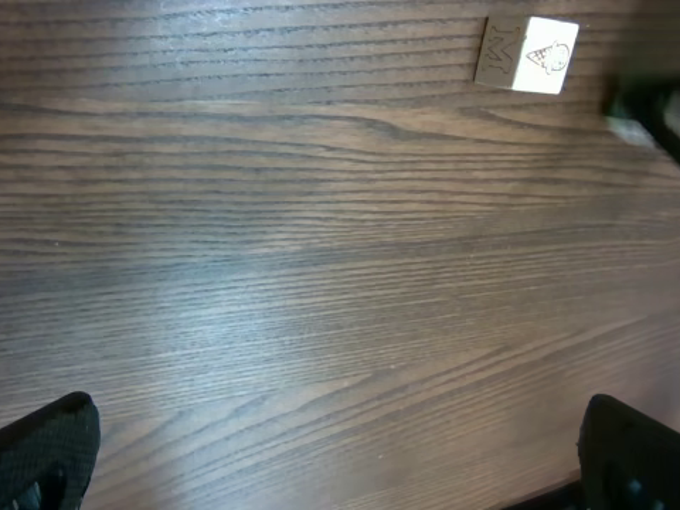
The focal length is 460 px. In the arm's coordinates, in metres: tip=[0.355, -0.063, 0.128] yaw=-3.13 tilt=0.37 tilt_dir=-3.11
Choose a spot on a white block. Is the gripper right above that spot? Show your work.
White block: pixel (530, 41)
Where the gripper would land: (220, 206)
Error right in the image ≈ 0.134 m
Error up in the image ≈ 0.070 m
Image right, in the arm's axes = (cos(yaw), sin(yaw)) = (cos(-3.13), sin(-3.13)) = (-1.000, -0.012)
Image up, in the arm's axes = (-sin(yaw), cos(yaw)) = (0.012, -1.000)
Move = error right × image right + error up × image up = 0.134 × (-1.000, -0.012) + 0.070 × (0.012, -1.000) = (-0.133, -0.072) m
Target = tip + move = (0.355, -0.063) + (-0.133, -0.072) = (0.222, -0.135) m
Length of the move = √((-0.133)² + (-0.072)²) = 0.151 m
Lined up (within 0.02 m)? 0.151 ≥ 0.02, so no
